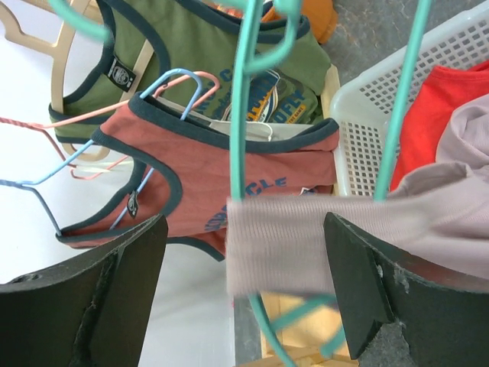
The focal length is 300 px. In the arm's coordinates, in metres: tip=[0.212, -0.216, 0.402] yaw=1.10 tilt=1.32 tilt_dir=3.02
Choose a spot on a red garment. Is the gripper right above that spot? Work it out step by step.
Red garment: pixel (447, 88)
Spot straight below the gripper: (245, 222)
Offset right in the picture ≈ 0.002 m
Offset up in the picture ≈ 0.203 m
Picture right, in the arm's axes = (cos(yaw), sin(yaw)) = (cos(1.10), sin(1.10)) = (0.454, 0.891)
Picture up, in the arm's axes = (-sin(yaw), cos(yaw)) = (-0.891, 0.454)
Move = offset right × picture right + offset up × picture up = 0.002 × (0.454, 0.891) + 0.203 × (-0.891, 0.454) = (-0.180, 0.094) m
Goal = tip + move = (0.212, -0.216) + (-0.180, 0.094) = (0.032, -0.122) m
Length of the move = √((-0.180)² + 0.094²) = 0.203 m
Lined up (within 0.02 m)? 0.203 ≥ 0.02, so no
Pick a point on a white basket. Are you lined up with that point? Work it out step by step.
White basket: pixel (457, 45)
Spot straight below the gripper: (245, 222)
Offset right in the picture ≈ 0.028 m
Offset up in the picture ≈ 0.243 m
Picture right, in the arm's axes = (cos(yaw), sin(yaw)) = (cos(1.10), sin(1.10)) = (0.454, 0.891)
Picture up, in the arm's axes = (-sin(yaw), cos(yaw)) = (-0.891, 0.454)
Move = offset right × picture right + offset up × picture up = 0.028 × (0.454, 0.891) + 0.243 × (-0.891, 0.454) = (-0.204, 0.135) m
Goal = tip + move = (0.212, -0.216) + (-0.204, 0.135) = (0.008, -0.081) m
Length of the move = √((-0.204)² + 0.135²) = 0.245 m
Lined up (within 0.02 m)? 0.245 ≥ 0.02, so no
